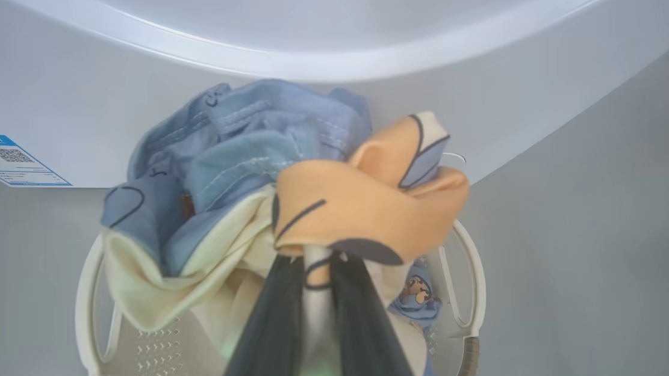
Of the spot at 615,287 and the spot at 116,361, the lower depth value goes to the spot at 116,361.
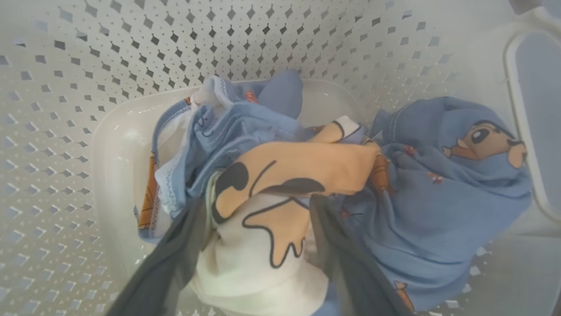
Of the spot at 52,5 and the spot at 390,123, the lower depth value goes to the spot at 52,5.
